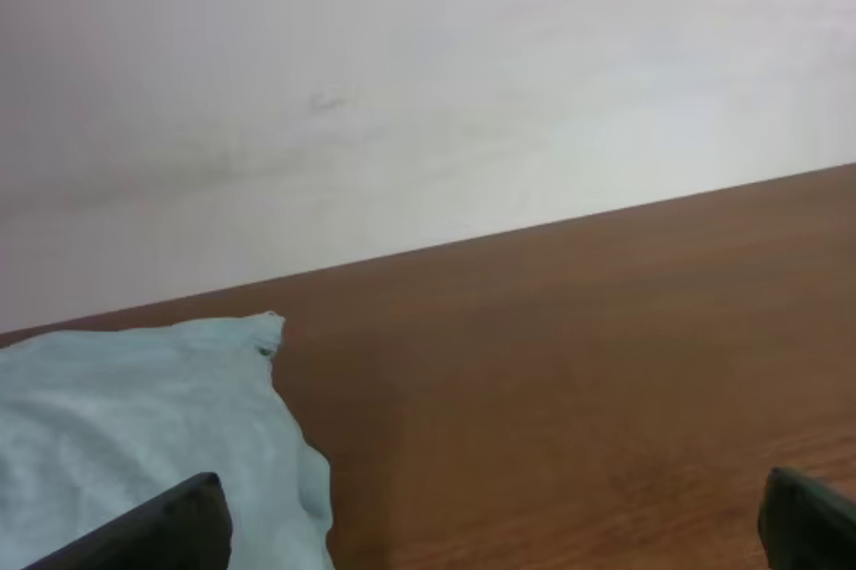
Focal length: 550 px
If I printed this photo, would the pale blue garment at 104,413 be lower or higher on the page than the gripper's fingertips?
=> higher
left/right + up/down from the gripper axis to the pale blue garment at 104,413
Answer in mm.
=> 166 millimeters left and 70 millimeters down
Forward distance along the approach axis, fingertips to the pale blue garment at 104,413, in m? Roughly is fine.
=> 0.12 meters
